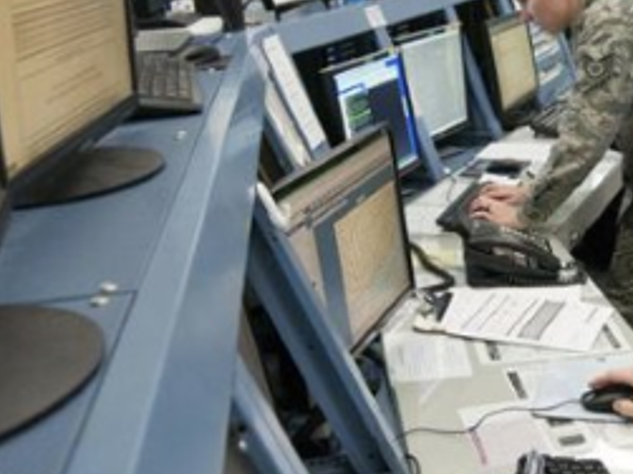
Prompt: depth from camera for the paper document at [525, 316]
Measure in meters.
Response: around 1.957 m

